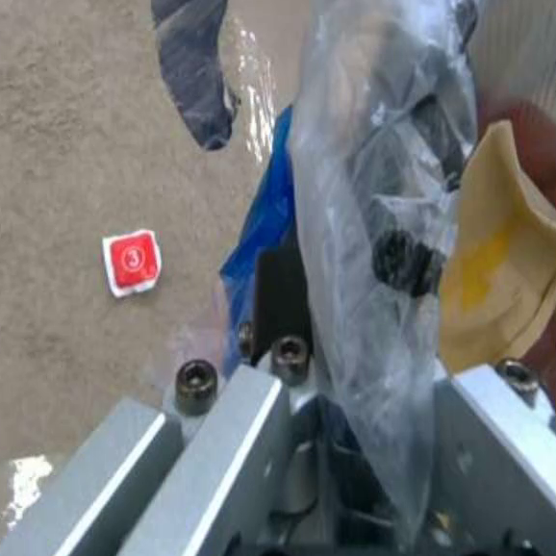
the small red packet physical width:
5 centimetres
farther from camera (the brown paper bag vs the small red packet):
the small red packet
